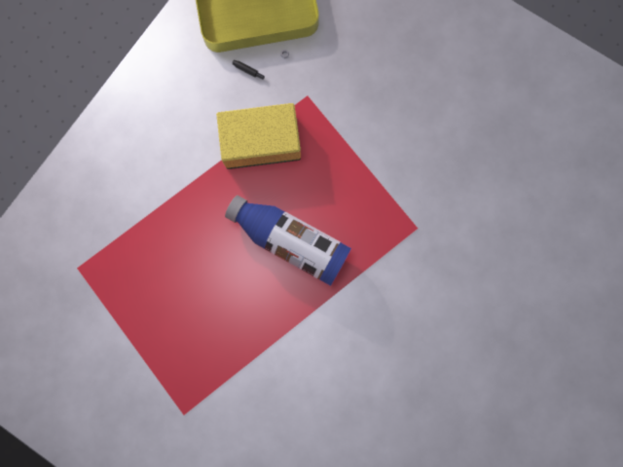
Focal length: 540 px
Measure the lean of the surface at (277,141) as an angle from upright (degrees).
90
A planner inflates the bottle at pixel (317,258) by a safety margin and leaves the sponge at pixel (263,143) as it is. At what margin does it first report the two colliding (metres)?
0.040
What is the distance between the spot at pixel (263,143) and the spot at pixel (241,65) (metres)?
0.120
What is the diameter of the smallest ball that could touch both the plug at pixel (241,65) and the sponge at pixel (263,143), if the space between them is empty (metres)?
0.049
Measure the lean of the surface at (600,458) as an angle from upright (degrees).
90
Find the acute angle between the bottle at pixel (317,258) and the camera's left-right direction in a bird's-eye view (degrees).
29
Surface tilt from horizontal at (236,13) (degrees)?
0
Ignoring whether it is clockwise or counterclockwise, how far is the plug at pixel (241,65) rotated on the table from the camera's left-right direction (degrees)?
28
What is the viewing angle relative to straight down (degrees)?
9
